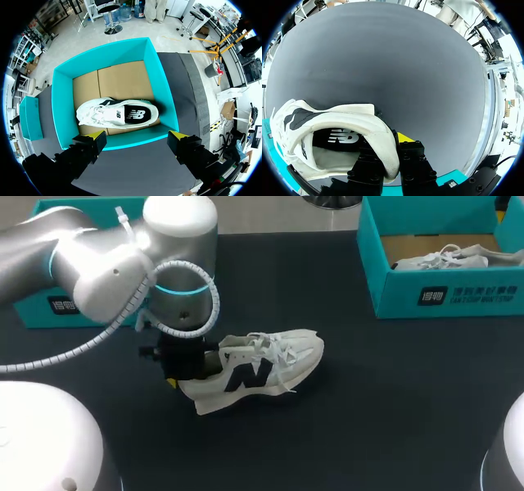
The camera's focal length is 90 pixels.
**Please tell me the depth of the spot at pixel (68,100) as seen from the camera. [cm]**
About 28.0cm.

**How distant is the spot at pixel (111,129) from the spot at pixel (79,47), in cm?**
About 186.2cm.

**Please report the distance between the lens and the spot at pixel (111,129). [cm]**
About 31.3cm.

